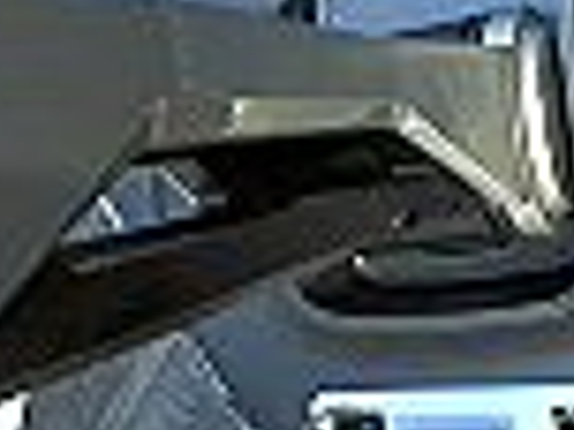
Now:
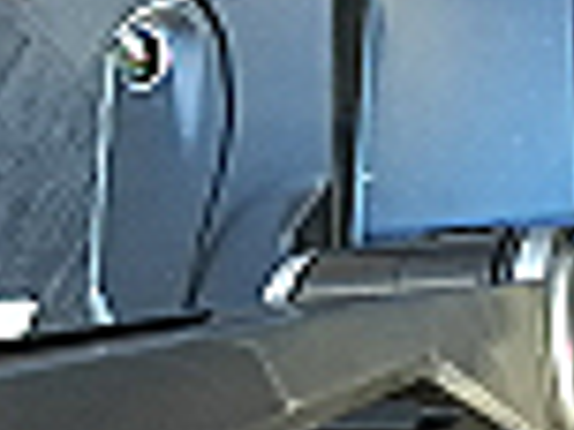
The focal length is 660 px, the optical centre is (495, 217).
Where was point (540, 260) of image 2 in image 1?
[509, 27]
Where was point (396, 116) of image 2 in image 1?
out of view
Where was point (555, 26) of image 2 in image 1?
out of view
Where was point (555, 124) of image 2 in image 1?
out of view
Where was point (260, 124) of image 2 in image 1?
out of view
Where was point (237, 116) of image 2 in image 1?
out of view
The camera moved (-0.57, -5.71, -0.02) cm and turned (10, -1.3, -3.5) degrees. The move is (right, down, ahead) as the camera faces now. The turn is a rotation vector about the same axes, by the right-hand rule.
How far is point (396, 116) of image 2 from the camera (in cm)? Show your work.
Match in image 1: out of view, so can't triangulate
Depth by eye: about 49.6 cm
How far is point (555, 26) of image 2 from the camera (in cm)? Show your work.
Match in image 1: out of view, so can't triangulate
Depth by eye: about 46.4 cm
